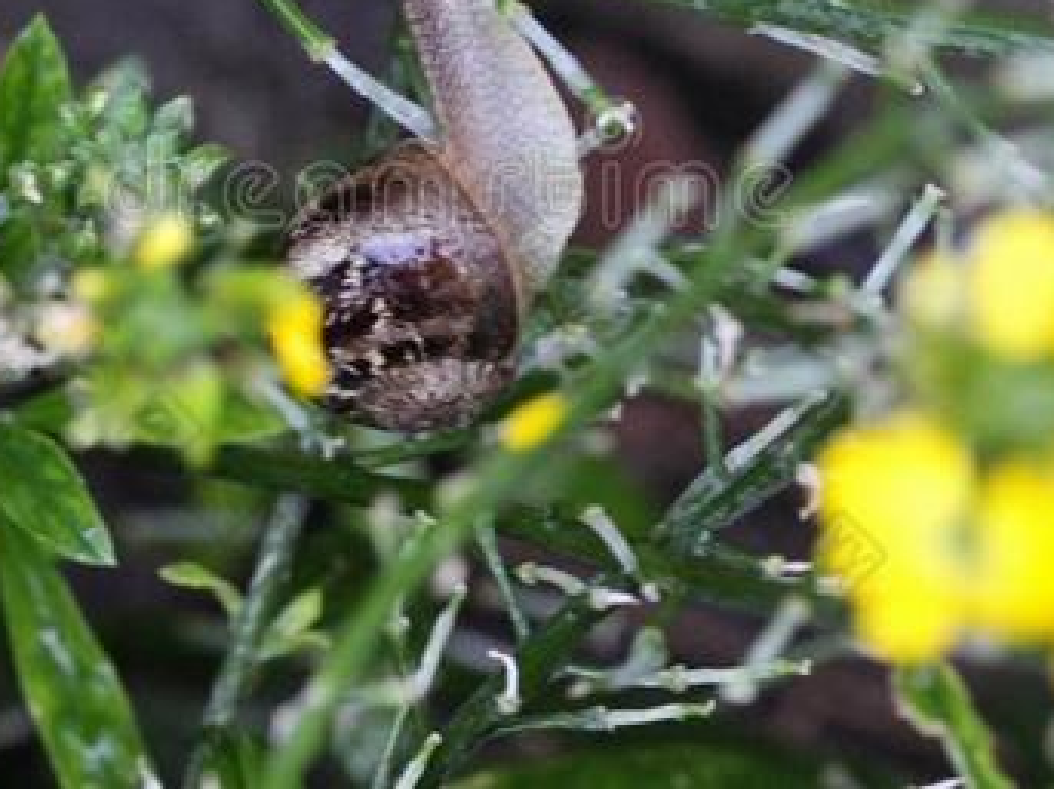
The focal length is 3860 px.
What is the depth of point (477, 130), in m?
0.41
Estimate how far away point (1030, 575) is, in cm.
27.3
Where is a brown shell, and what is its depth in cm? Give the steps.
Location: (410, 293)
Opposite edges: (376, 161), (440, 428)
Size in the image = √((440 - 376)² + (428 - 161)²) = 275 px
Actual size ≈ 2.8 cm
Distance from the camera = focal length × actual size / size in the image = 3860 × 2.8 / 275 = 39.3 cm
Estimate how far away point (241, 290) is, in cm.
29.7
